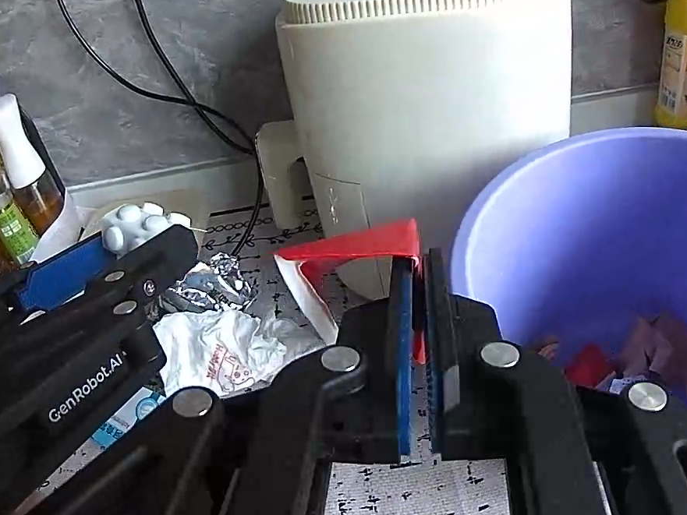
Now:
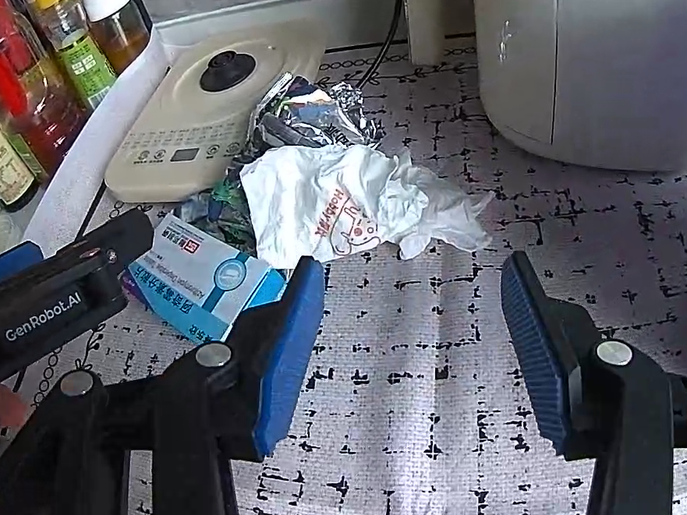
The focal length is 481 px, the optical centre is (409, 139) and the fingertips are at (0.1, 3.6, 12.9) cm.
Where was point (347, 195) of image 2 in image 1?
[225, 348]
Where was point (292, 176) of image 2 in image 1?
[184, 335]
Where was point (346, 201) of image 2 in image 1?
[225, 353]
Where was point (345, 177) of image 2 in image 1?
[222, 335]
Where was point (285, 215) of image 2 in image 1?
[182, 364]
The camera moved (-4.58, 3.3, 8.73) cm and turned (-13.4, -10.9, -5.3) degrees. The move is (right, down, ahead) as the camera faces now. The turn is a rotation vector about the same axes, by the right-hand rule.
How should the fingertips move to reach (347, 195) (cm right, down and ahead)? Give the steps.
Match in image 1: (225, 348)
Lens distortion: too large to triangulate
Estimated depth: about 26.8 cm
Right of the camera = (x - centre x) * depth / focal length = (347 - 409) * 26.8 / 481 = -3.5 cm
Down from the camera = (y - centre y) * depth / focal length = (195 - 139) * 26.8 / 481 = 3.1 cm
Offset = (right, down, depth) - fingertips = (-3.5, 3.1, 26.8) - (0.1, 3.6, 12.9) = (-3.6, -0.5, 13.9) cm
Is that point where the fingertips would close? no
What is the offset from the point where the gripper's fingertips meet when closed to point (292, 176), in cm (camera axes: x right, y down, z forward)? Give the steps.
Match in image 1: (184, 335)
Lens distortion: too large to triangulate
Estimated depth: about 27.3 cm
Right of the camera: about -6.8 cm
Down from the camera: about 2.1 cm
Offset = (right, down, depth) - fingertips = (-6.8, 2.1, 27.3) - (0.1, 3.6, 12.9) = (-6.9, -1.5, 14.4) cm
Is that point where the fingertips would close? no
